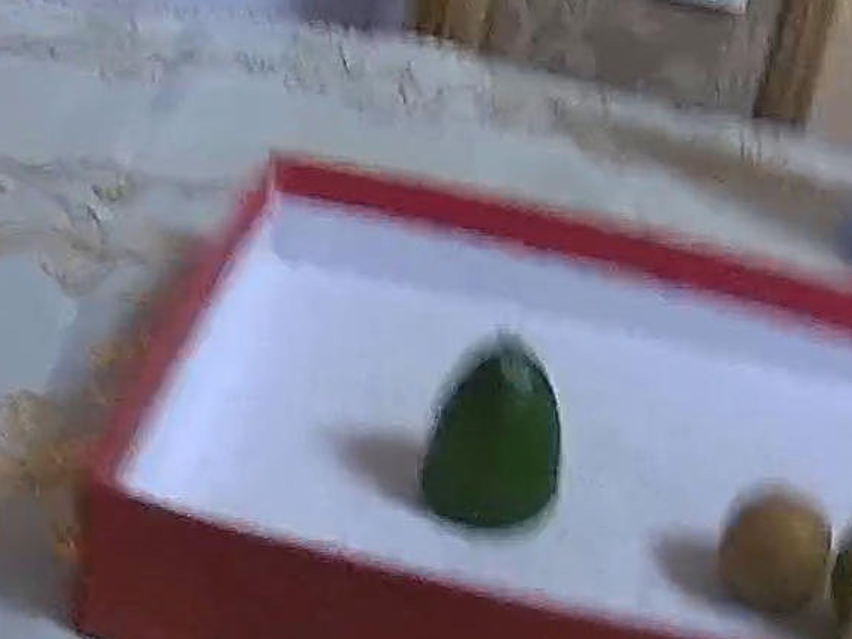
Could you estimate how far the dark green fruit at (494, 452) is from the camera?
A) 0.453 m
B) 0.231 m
B)
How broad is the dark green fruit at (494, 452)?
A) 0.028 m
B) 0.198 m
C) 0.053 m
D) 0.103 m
A)
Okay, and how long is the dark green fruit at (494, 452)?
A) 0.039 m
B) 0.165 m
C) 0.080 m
A)
